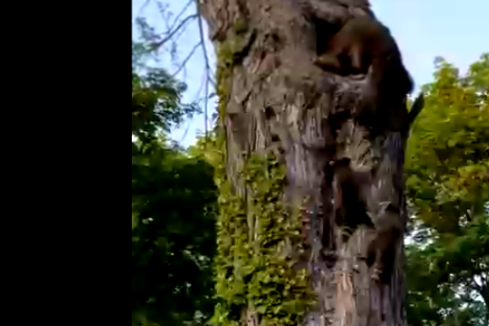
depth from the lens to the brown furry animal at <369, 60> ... 4.77 metres
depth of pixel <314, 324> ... 4.38 metres
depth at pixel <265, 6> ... 4.93 metres
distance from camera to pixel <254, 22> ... 4.92 metres
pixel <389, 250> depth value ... 4.62 metres
